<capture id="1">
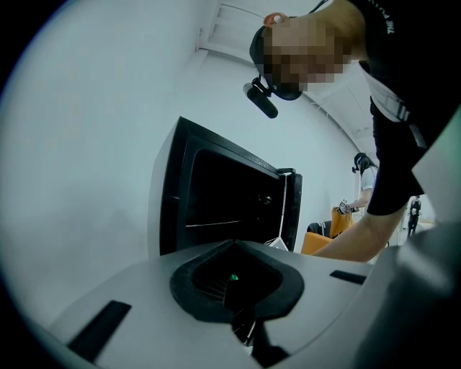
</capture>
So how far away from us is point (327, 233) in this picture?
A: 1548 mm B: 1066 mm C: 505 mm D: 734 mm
B
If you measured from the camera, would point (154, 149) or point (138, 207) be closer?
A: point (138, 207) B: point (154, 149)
A
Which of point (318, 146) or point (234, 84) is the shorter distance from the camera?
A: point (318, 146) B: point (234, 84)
B
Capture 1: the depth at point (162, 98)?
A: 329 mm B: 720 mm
B
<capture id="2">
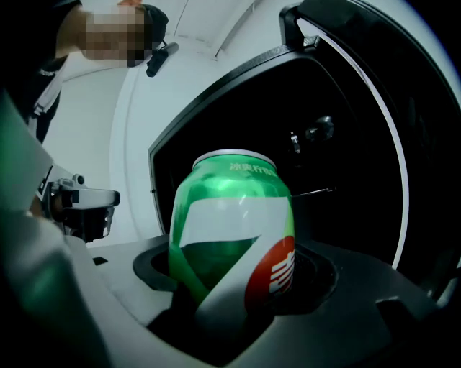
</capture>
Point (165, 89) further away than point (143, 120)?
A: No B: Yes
B
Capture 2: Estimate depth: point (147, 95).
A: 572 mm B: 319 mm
A
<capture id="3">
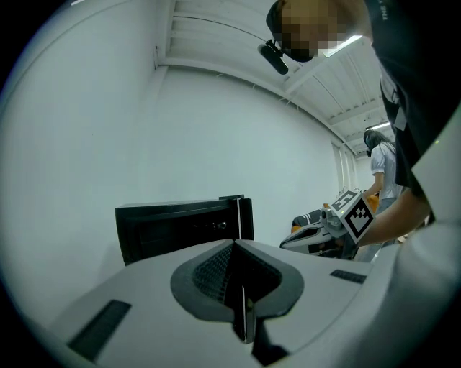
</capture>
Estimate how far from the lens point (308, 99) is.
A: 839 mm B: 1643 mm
B
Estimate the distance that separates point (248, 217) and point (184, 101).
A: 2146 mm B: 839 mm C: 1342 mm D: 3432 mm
C
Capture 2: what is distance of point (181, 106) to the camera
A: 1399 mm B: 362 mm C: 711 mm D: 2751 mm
C
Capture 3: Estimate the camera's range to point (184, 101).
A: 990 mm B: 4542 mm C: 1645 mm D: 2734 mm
A
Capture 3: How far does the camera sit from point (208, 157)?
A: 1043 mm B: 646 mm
A
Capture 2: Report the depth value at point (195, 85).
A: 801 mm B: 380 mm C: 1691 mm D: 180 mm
A
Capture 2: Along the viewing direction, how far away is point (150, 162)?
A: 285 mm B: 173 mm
A
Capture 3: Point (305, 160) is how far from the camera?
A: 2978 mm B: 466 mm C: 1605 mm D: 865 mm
C
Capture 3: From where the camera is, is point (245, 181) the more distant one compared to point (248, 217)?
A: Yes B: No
A
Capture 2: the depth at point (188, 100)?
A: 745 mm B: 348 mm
A
